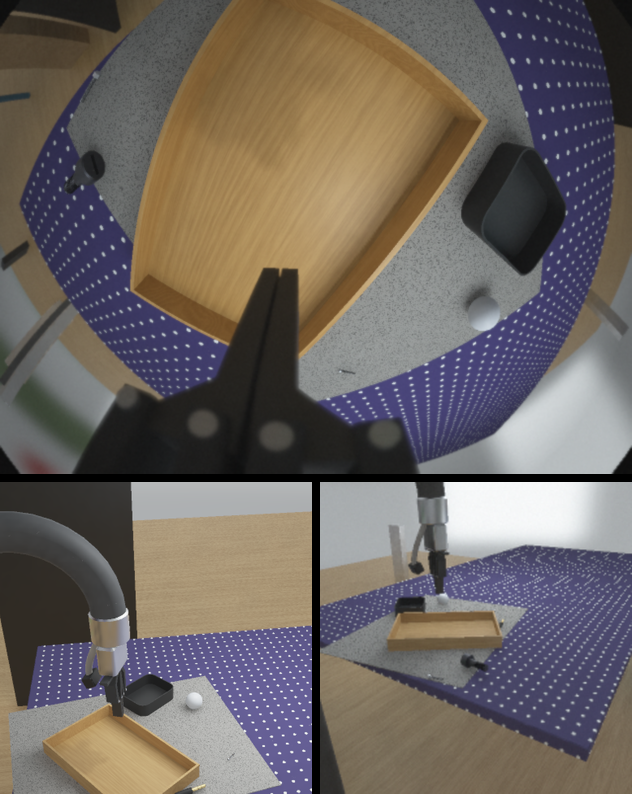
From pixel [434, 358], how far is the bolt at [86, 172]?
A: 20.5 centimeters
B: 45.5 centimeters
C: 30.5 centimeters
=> B: 45.5 centimeters
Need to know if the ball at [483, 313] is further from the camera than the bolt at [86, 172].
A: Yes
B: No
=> A: Yes
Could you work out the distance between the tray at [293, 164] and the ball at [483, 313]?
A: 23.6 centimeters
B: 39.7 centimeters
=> A: 23.6 centimeters
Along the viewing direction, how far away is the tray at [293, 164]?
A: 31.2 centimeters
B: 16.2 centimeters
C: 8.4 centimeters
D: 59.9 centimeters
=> B: 16.2 centimeters
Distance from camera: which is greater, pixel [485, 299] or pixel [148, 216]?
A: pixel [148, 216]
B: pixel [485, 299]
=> B: pixel [485, 299]
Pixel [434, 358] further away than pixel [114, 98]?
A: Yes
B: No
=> A: Yes
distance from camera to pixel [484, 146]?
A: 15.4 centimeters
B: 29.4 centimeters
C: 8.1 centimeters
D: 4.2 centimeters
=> A: 15.4 centimeters
